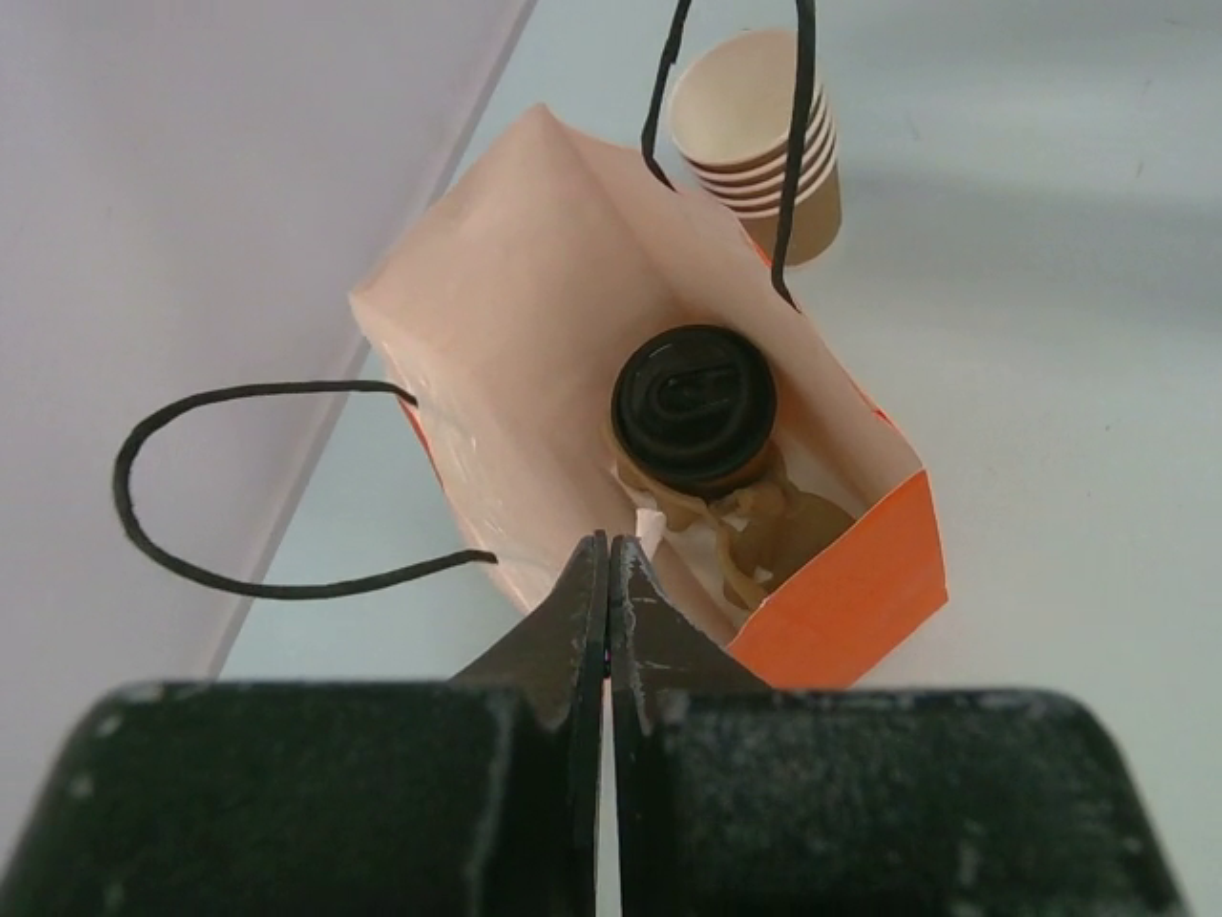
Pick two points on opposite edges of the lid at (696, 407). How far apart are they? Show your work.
Actual size ≈ 8.7 cm
Edges: (651, 339), (738, 469)
Size in the image = √((738 - 651)² + (469 - 339)²) = 156 px
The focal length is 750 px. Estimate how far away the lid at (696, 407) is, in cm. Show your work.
Distance from the camera = focal length · actual size / size in the image = 750 · 8.7 / 156 = 41.8 cm
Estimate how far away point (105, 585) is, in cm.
57.5
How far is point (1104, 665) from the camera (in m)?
0.381
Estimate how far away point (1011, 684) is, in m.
0.397
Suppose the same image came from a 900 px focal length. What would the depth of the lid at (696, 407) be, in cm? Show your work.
Distance from the camera = focal length · actual size / size in the image = 900 · 8.7 / 156 = 50.2 cm
